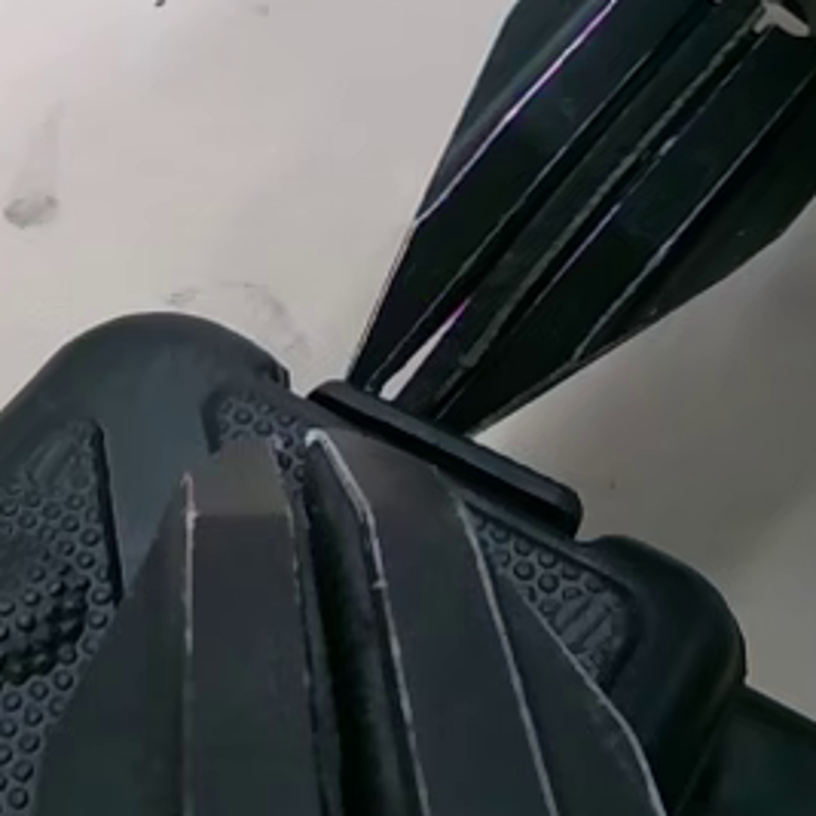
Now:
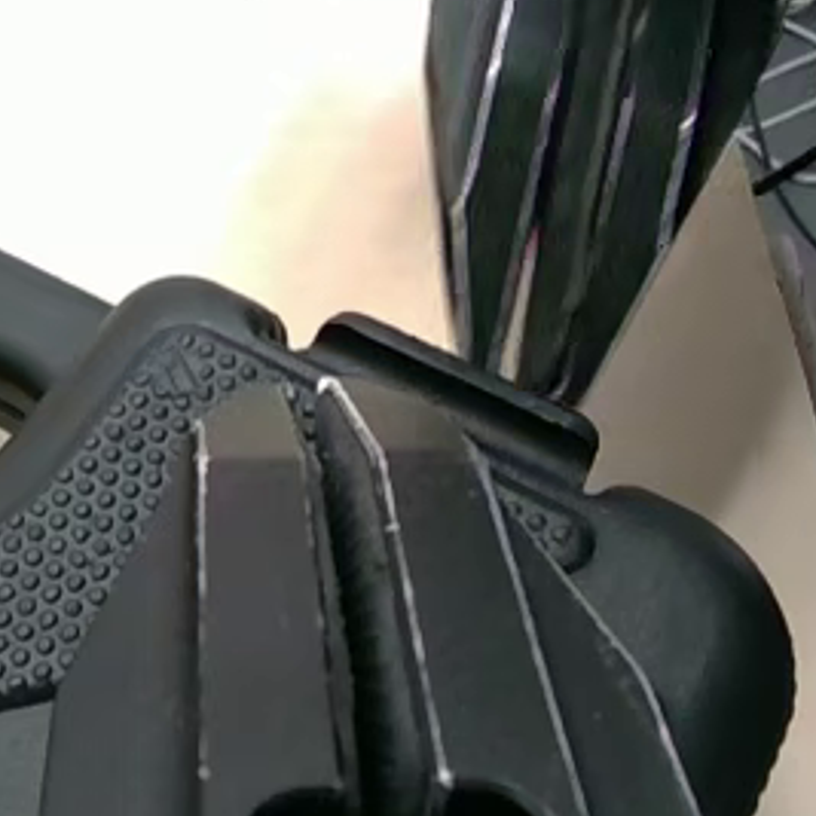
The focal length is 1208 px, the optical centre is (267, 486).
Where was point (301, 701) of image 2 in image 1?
on the gripper
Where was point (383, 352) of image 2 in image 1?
on the gripper
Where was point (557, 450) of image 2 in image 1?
on the gripper
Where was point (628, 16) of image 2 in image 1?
moved
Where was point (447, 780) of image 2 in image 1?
on the gripper
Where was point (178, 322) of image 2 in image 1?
moved
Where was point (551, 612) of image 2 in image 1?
on the gripper
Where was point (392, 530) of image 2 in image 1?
on the gripper
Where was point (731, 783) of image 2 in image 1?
on the gripper
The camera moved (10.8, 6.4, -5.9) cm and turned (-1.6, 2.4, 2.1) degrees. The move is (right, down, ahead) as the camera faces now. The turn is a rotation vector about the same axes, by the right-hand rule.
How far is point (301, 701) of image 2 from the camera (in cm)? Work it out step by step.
Match in image 1: it moves with the camera, so can't triangulate
Depth by eye: about 6.2 cm
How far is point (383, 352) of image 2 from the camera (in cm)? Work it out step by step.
Match in image 1: it moves with the camera, so can't triangulate
Depth by eye: about 11.4 cm
